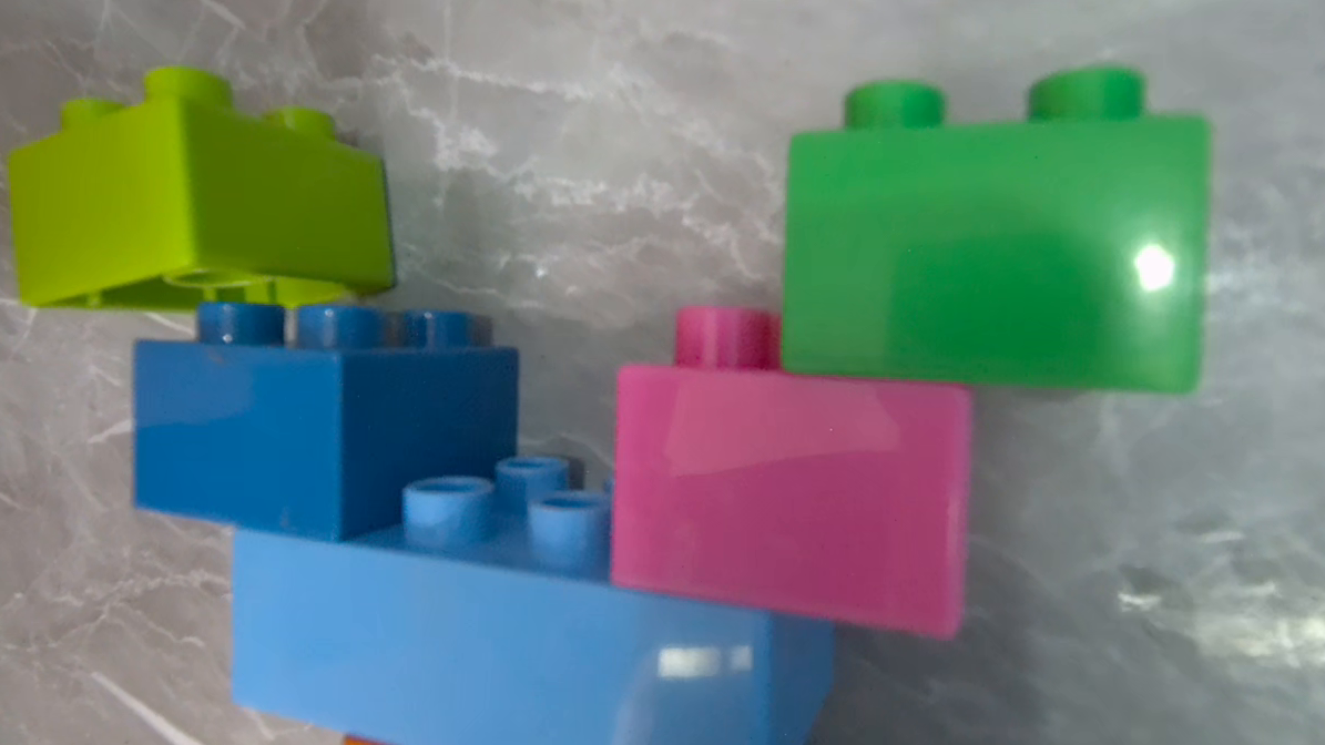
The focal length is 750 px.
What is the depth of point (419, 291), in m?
0.115
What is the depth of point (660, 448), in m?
0.068
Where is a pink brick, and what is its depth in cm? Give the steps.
Position in the image: (787, 485)
Opposite edges: (616, 439), (968, 491)
Apparent size = √((968 − 616)² + (491 − 439)²) = 356 px
True size ≈ 3.1 cm
Distance = focal length × true size / apparent size = 750 × 3.1 / 356 = 6.5 cm
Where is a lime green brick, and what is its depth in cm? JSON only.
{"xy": [181, 203], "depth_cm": 8.9}
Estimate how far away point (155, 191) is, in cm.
9.0
